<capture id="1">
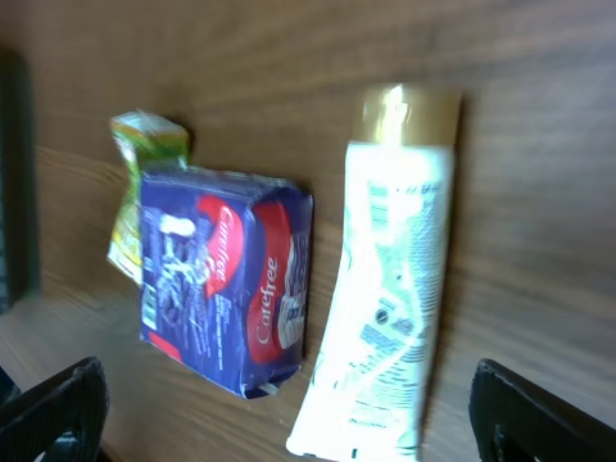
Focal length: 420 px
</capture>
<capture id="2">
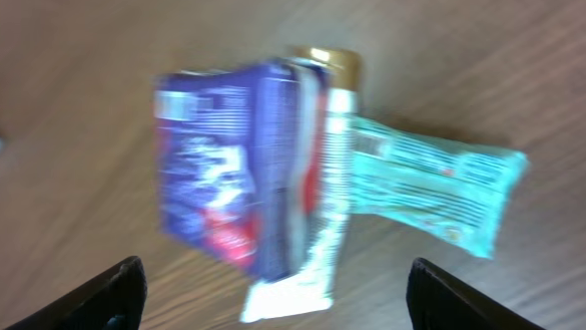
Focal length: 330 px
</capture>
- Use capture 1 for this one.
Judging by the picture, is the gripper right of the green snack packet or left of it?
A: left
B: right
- B
